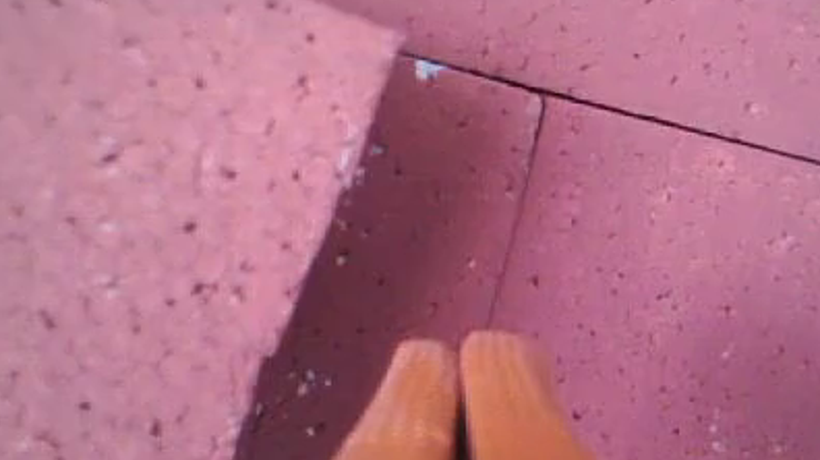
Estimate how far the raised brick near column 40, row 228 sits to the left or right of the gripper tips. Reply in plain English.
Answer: The lateral move that lines the hand up with the raised brick near column 40, row 228 is 53 mm to the left.
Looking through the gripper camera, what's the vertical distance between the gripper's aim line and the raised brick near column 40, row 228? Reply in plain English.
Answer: The gripper's vertical error to the raised brick near column 40, row 228, expressed in its own frame, is 17 mm up.
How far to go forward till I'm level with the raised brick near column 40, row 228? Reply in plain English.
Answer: The along-axis distance from the fingertips to the raised brick near column 40, row 228 works out to 16 mm.
